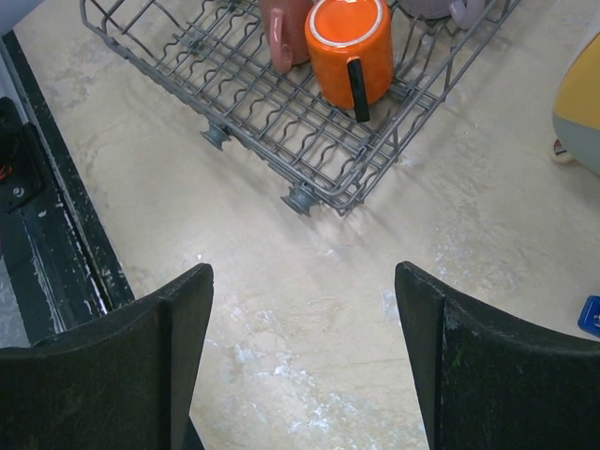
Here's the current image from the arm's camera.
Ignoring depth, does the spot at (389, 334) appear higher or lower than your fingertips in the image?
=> The spot at (389, 334) is lower in the image.
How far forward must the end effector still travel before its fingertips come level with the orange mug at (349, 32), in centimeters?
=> About 27.8 centimeters along the axis.
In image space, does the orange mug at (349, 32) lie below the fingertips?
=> No.
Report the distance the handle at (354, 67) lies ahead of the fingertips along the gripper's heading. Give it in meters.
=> The handle at (354, 67) is 0.253 meters ahead.
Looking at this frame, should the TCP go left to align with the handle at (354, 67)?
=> no
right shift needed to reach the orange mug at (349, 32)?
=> yes
